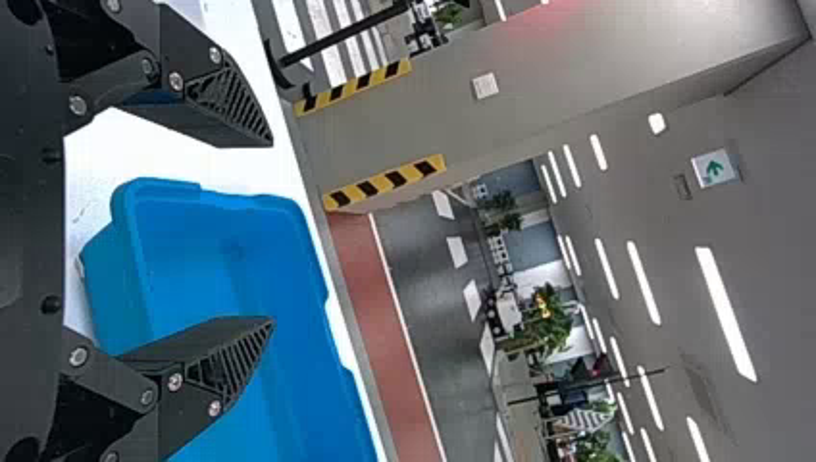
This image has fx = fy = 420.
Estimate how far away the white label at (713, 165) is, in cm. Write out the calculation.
True size ≈ 23.3 cm
Endpoints: (710, 152), (719, 184)
Size in pixels = sqrt((719 - 710)^2 + (184 - 152)^2) = 33 px
Distance from the camera = focal length * true size / size in pixels = 420 * 23.3 / 33 = 296.5 cm
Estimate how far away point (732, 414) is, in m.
4.652
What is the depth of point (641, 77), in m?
2.194
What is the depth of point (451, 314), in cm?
557.4
